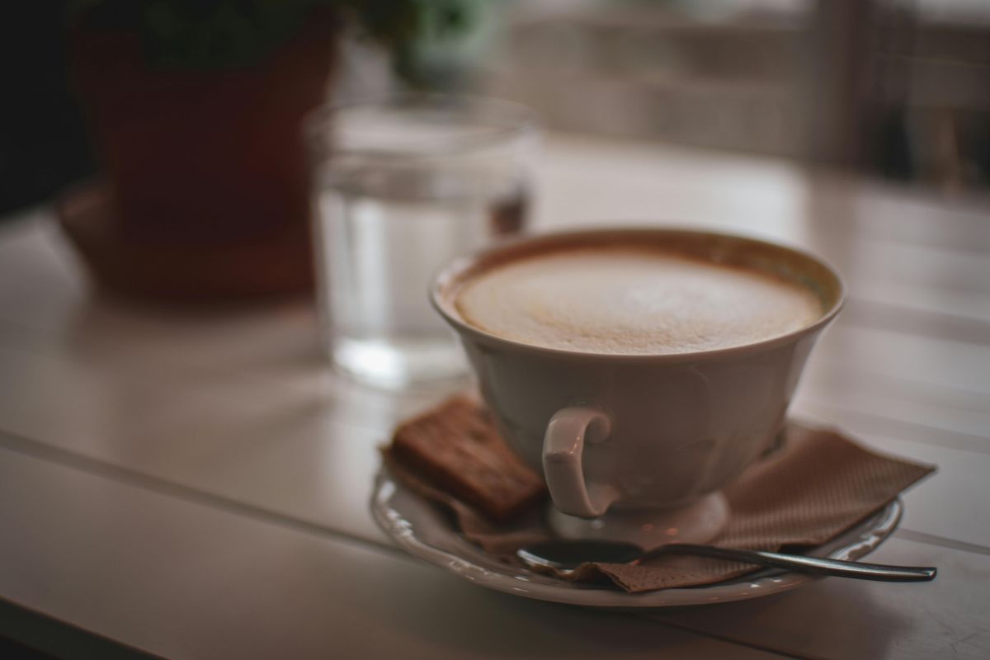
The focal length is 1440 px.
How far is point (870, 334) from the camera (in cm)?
54.4
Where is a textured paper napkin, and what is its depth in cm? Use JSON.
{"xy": [756, 504], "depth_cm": 40.6}
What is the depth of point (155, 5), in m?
0.530
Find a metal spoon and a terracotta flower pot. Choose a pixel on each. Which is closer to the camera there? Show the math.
Metal spoon: at (759, 558), depth ≈ 35.8 cm
Terracotta flower pot: at (197, 167), depth ≈ 57.5 cm
Comparison: 35.8 < 57.5
Answer: metal spoon
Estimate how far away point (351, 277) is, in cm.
52.2
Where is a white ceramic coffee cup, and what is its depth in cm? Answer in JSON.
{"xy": [643, 401], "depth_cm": 35.4}
